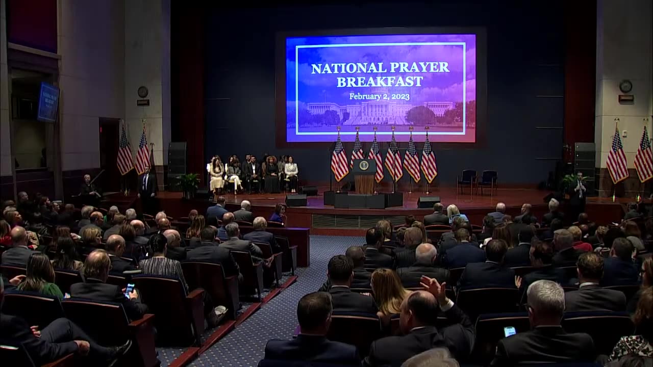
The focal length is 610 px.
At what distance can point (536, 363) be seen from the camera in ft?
8.93

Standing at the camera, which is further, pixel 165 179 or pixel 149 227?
pixel 165 179

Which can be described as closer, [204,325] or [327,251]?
[204,325]

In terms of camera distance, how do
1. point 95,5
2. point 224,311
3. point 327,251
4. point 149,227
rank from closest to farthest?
1. point 224,311
2. point 149,227
3. point 327,251
4. point 95,5

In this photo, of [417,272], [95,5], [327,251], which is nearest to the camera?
[417,272]

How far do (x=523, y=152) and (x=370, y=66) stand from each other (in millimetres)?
4850

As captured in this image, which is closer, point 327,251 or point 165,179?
point 327,251

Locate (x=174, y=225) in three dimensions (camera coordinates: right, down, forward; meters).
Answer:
(-2.38, 0.65, 9.51)

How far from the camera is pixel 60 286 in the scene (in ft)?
15.1

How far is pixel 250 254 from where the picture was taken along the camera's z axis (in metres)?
6.55

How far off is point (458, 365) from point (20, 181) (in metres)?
12.5

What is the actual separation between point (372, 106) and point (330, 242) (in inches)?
248

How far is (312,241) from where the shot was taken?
37.9ft

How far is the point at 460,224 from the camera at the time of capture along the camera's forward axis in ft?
22.4

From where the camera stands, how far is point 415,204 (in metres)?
13.3

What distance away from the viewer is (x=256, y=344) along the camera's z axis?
5219mm

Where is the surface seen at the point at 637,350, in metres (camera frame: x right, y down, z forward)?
(1.36, 0.73, 2.64)

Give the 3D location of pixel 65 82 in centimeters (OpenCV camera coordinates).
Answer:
(-590, -228, 1368)

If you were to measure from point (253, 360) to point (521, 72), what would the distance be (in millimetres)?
14039

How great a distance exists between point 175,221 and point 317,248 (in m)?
2.55

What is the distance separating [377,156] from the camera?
14672mm

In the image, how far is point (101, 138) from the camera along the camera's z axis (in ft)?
52.9

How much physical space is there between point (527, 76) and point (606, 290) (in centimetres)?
1387
